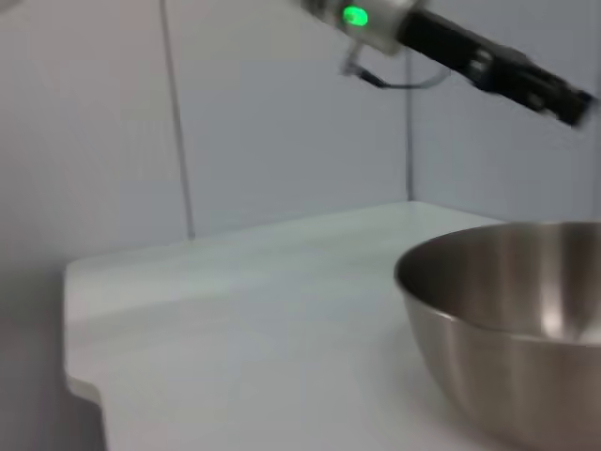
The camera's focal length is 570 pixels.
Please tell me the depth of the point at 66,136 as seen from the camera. 79.3 cm
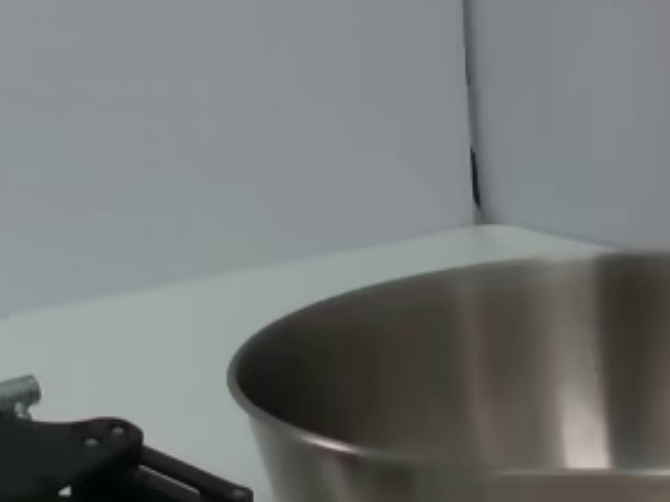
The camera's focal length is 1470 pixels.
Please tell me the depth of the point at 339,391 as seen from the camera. 49.3 cm
